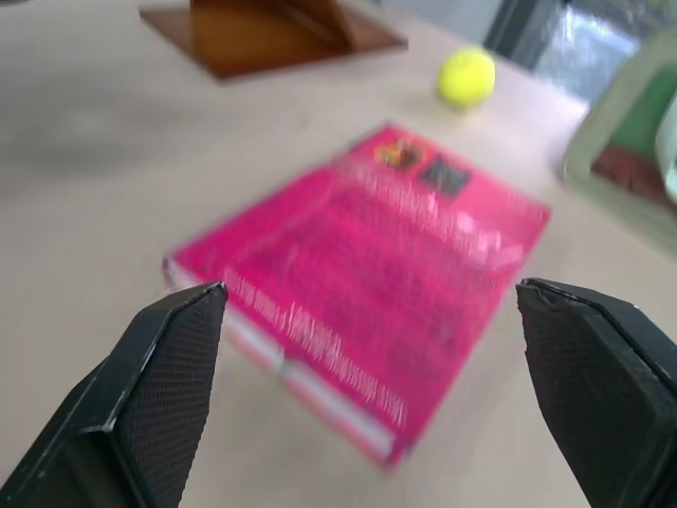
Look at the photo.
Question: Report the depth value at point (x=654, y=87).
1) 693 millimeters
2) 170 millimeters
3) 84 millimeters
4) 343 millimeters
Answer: 4

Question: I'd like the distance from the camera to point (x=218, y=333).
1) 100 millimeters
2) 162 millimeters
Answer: 1

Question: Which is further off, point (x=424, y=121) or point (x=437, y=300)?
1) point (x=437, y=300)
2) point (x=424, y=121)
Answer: 2

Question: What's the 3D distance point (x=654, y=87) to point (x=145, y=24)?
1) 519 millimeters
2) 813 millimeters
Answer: 1

